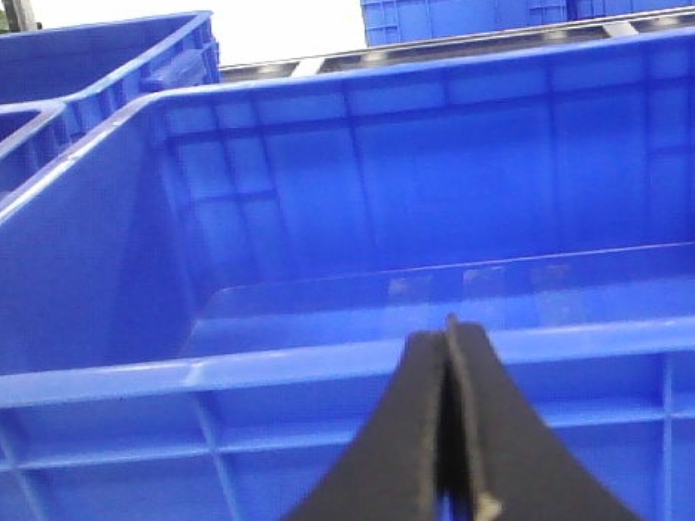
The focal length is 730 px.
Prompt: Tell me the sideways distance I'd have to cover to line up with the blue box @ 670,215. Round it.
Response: 17 cm right.

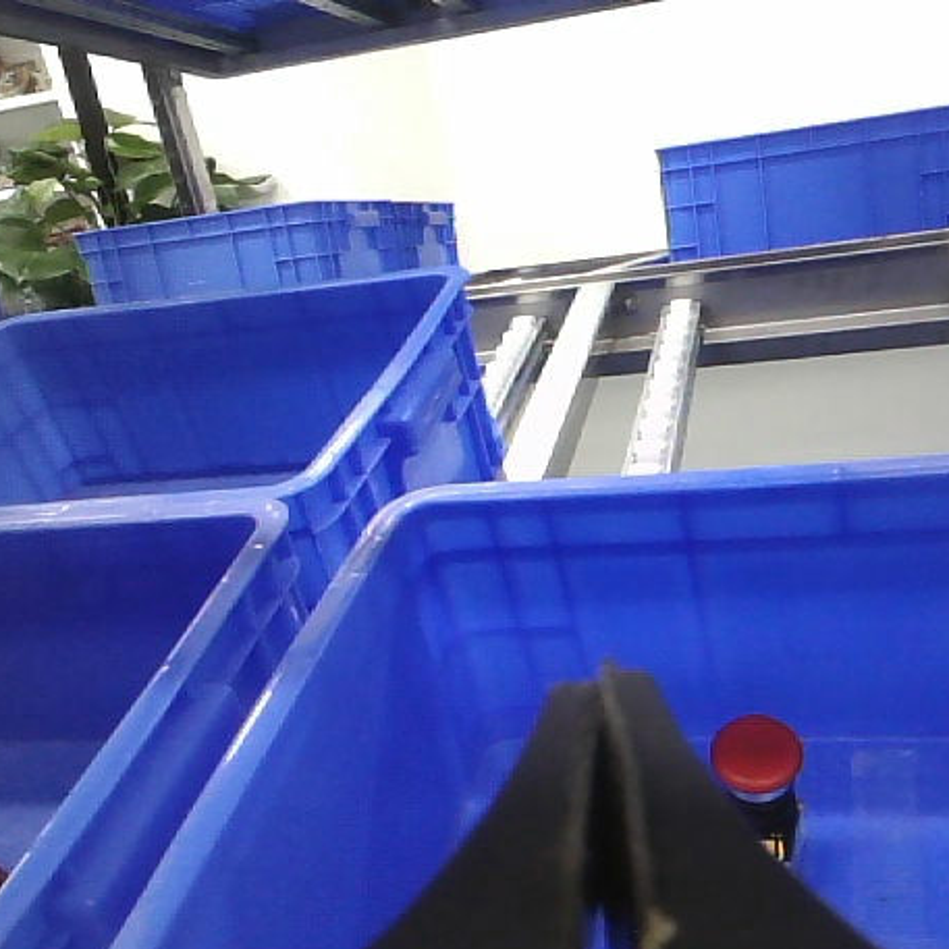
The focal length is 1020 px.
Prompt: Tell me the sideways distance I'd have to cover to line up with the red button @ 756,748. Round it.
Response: 7 cm right.

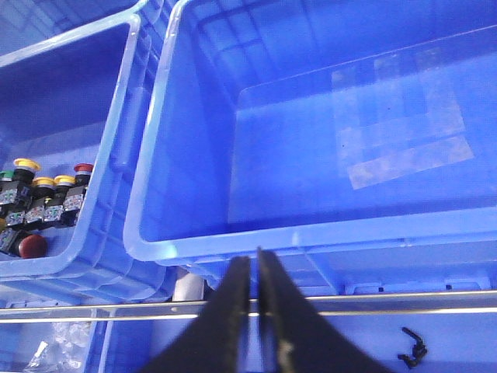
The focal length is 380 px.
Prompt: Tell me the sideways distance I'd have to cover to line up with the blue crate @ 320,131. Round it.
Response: 9 cm right.

